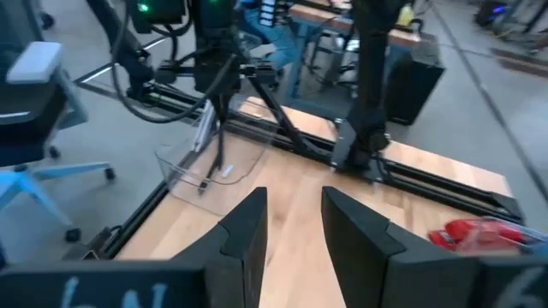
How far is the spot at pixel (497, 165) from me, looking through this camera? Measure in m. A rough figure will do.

Roughly 2.17 m.

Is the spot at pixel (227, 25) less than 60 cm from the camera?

Yes

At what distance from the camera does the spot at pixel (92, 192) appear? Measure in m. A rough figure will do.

Its depth is about 1.41 m.

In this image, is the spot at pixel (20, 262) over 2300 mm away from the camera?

No

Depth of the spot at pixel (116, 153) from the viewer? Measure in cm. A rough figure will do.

The camera is 164 cm from the spot at pixel (116, 153).

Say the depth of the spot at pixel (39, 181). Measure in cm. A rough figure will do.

It's about 131 cm away.

